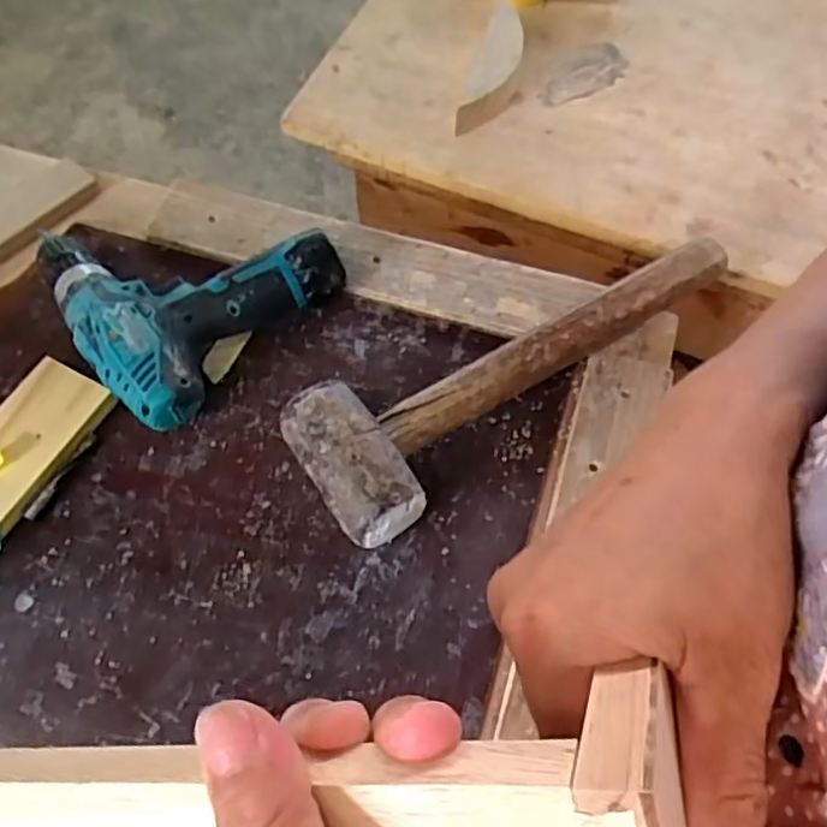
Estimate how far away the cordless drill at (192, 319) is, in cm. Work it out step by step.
Endpoints: (45, 275), (346, 273)
Physical span ≈ 22.5 cm
Span in pixels = √((346 - 45)² + (275 - 273)²) = 301 px
Focal length ≈ 720 px
Depth = focal length · physical span / span in pixels = 720 · 22.5 / 301 = 53.8 cm
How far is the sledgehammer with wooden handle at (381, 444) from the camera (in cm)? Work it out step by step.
Endpoints: (345, 535), (714, 241)
Physical span ≈ 33.0 cm
Span in pixels = √((714 - 345)² + (535 - 241)²) = 472 px
Depth = focal length · physical span / span in pixels = 720 · 33.0 / 472 = 50.3 cm
